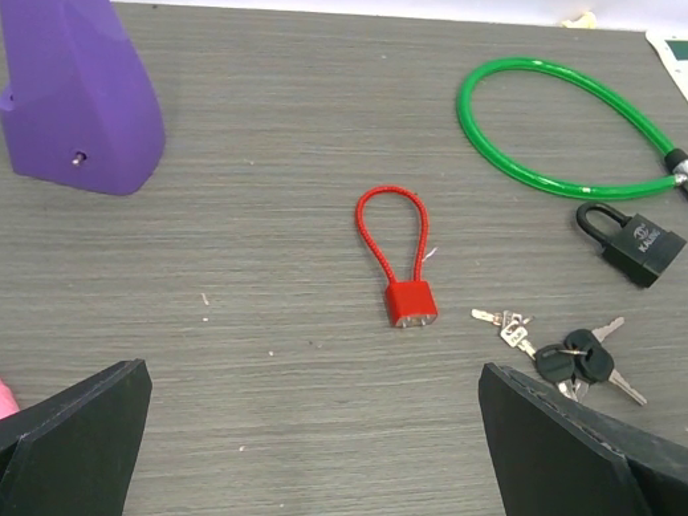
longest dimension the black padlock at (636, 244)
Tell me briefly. close to 8.9 cm
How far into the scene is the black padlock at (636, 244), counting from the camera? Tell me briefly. Looks like 48.0 cm.
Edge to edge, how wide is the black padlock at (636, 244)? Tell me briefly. Around 5.1 cm across.
